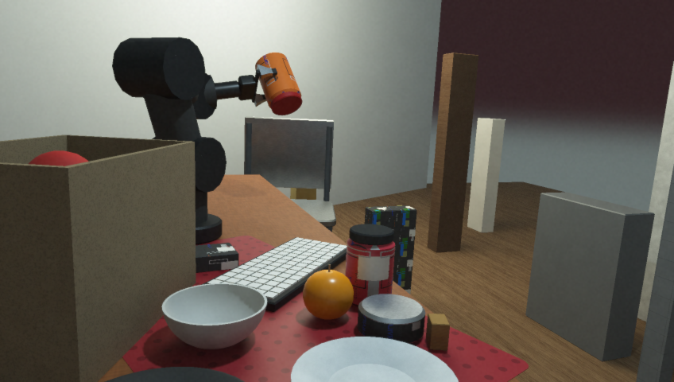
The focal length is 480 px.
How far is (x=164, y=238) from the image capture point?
0.621m

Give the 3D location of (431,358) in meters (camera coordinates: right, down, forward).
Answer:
(0.103, 0.183, 0.524)

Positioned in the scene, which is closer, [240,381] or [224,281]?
[240,381]

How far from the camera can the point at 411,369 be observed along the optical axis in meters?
0.517

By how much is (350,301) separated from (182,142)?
334 mm

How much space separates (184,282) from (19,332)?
26.6 cm

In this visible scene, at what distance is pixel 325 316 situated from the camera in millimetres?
622

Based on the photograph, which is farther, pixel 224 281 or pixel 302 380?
pixel 224 281

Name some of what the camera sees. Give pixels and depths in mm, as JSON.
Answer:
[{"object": "keyboard", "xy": [284, 269], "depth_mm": 777}, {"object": "box", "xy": [215, 257], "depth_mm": 799}, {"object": "jar", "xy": [369, 260], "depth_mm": 664}, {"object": "bowl", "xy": [214, 310], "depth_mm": 618}]

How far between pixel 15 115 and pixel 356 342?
102.60 inches

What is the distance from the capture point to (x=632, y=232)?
1.767 metres

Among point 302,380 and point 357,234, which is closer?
point 302,380

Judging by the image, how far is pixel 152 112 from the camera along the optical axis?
880 millimetres

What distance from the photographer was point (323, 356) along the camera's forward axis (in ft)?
1.722

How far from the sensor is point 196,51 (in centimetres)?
87.4

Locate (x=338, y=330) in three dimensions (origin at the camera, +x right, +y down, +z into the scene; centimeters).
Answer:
(0.3, 17.8, 61.3)

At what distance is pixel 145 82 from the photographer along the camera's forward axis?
835mm

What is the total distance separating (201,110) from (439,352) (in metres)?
0.802
